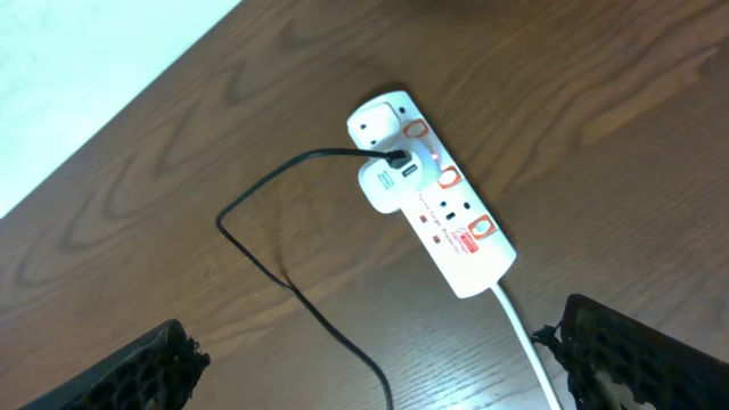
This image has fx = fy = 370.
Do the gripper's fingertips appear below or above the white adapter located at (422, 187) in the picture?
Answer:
In the picture, the gripper's fingertips are below the white adapter located at (422, 187).
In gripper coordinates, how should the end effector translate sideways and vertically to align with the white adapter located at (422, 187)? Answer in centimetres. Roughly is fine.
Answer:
The in-plane displacement from the gripper axis to the white adapter located at (422, 187) amounts to 5 centimetres right and 5 centimetres down.
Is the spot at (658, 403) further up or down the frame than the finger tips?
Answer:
In the frame, the spot at (658, 403) appears further down.
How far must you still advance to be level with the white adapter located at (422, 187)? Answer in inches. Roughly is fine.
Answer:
Along where the gripper points, the separation between its tips and the white adapter located at (422, 187) is 9 inches.
